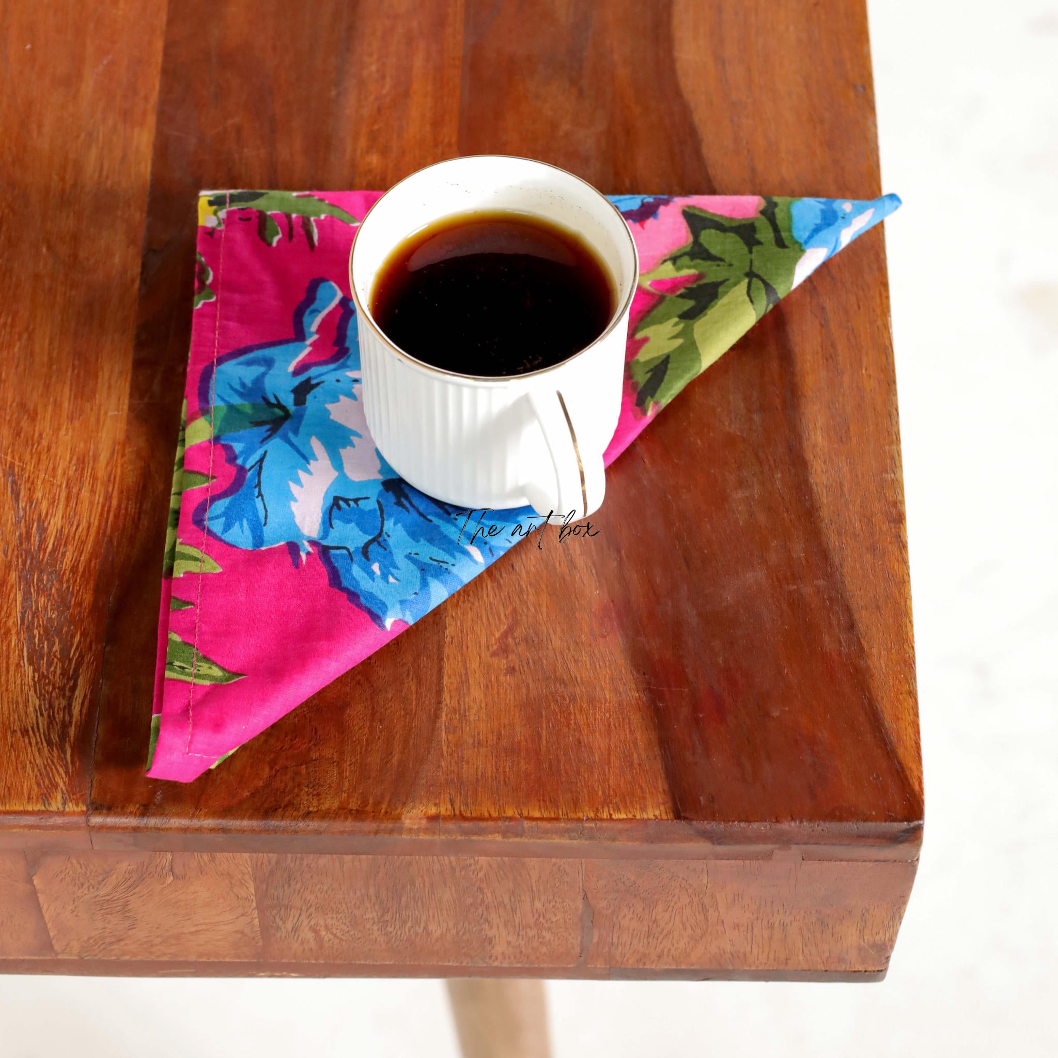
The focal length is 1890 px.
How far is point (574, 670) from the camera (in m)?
0.541
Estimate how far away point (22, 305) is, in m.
0.599
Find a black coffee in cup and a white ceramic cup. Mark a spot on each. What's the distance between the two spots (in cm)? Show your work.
Black coffee in cup: pixel (493, 295), depth: about 53.6 cm
White ceramic cup: pixel (495, 411), depth: about 50.5 cm
Gap in the image plane: about 3.5 cm
Depth gap = 53.6 - 50.5 = 3.1 cm
Straight-line distance = sqrt(gap in the image plane^2 + depth gap^2) = sqrt(3.5^2 + 3.1^2) = 4.7 cm
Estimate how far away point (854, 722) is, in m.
0.536
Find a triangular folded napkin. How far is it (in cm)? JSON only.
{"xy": [323, 466], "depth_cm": 55.9}
